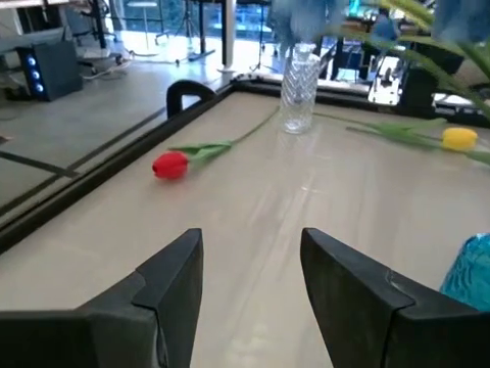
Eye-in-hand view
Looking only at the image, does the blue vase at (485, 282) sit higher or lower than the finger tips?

lower

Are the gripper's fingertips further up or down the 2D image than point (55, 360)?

up

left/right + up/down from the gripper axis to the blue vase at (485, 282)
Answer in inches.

right 6.1 inches, then down 2.8 inches

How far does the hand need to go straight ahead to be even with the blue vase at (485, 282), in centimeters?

7.7 centimeters

